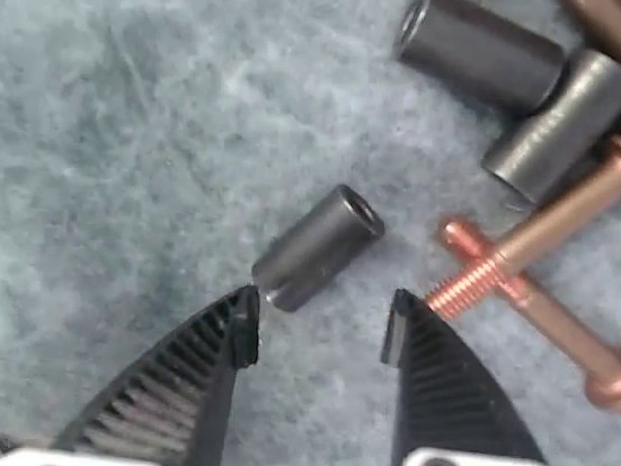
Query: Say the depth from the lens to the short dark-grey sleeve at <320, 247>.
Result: The depth is 13.4 cm.
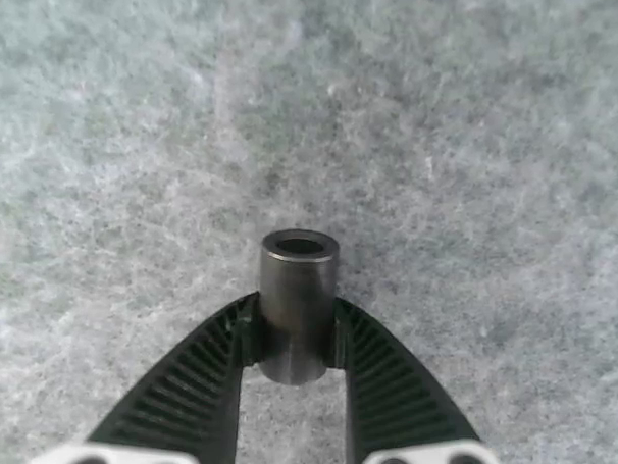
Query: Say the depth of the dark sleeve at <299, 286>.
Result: The depth is 10.6 cm.
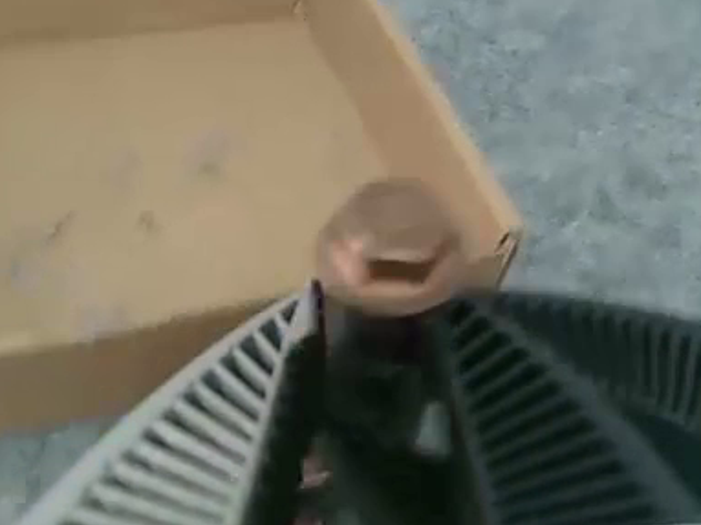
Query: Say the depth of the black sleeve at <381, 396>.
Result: The depth is 12.4 cm.
